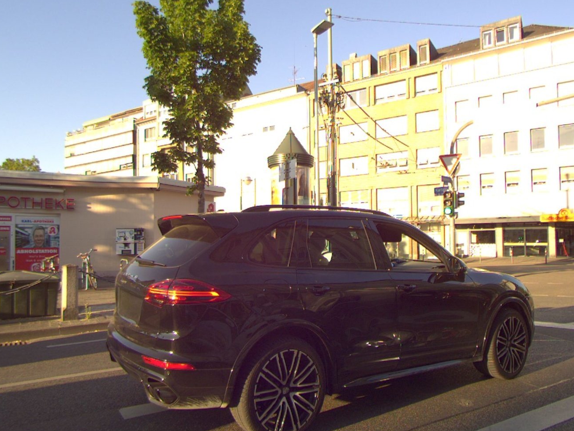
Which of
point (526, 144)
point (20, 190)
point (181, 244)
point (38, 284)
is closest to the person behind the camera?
point (181, 244)

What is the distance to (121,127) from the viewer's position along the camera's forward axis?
60639 mm

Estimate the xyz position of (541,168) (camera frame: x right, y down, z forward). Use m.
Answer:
(19.57, -3.48, 34.64)

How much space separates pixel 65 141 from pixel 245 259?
7479cm

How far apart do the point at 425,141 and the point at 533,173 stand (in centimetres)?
869

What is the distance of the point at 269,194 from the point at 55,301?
8036 mm

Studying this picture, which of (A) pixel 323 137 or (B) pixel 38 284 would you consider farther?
(A) pixel 323 137

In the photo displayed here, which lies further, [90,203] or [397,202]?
[397,202]

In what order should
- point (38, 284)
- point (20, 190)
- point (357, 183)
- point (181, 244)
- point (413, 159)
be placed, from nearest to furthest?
point (181, 244)
point (38, 284)
point (20, 190)
point (413, 159)
point (357, 183)

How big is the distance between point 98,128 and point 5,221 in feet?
172

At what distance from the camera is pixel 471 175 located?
121 ft

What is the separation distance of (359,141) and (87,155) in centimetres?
4357

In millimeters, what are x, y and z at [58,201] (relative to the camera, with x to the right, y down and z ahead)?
(-9115, -526, 16872)

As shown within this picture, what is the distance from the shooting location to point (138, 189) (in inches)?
713

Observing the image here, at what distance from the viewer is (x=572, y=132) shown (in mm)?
33704

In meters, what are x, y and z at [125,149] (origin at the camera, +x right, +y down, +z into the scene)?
(-22.82, -8.86, 60.39)

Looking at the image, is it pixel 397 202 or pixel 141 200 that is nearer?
pixel 141 200

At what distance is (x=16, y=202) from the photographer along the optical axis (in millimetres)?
16273

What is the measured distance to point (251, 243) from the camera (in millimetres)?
3348

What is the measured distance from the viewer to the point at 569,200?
110 feet

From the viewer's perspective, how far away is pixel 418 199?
130 ft

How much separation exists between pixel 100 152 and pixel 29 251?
51.1 meters

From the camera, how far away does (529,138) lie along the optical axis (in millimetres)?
39997
